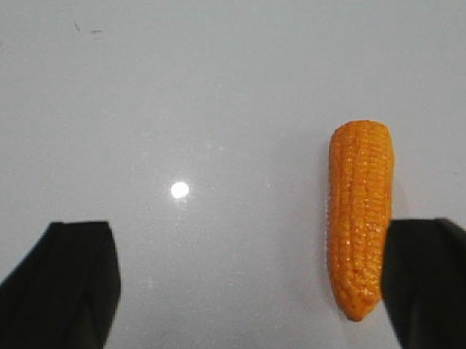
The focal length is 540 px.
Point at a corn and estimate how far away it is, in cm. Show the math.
Pixel: (359, 216)
Opposite edges: (356, 321), (363, 121)
Span in pixels = √((363 - 356)² + (321 - 121)²) = 200 px
Real span ≈ 13.1 cm
Depth = focal length × real span / span in pixels = 540 × 13.1 / 200 = 35.4 cm
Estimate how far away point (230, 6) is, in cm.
52.8
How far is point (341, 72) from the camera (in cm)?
46.2
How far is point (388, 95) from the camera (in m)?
0.443
